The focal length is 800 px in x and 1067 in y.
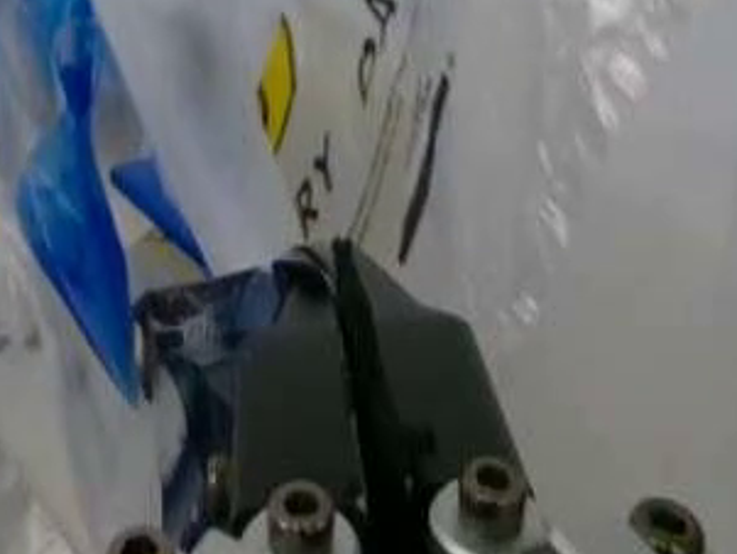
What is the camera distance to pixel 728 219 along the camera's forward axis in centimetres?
46.5

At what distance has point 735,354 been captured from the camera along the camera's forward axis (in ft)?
1.584

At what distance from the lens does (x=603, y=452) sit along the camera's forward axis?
1.615 ft

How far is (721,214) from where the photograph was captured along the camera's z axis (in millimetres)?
464

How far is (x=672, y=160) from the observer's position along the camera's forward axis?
17.96 inches
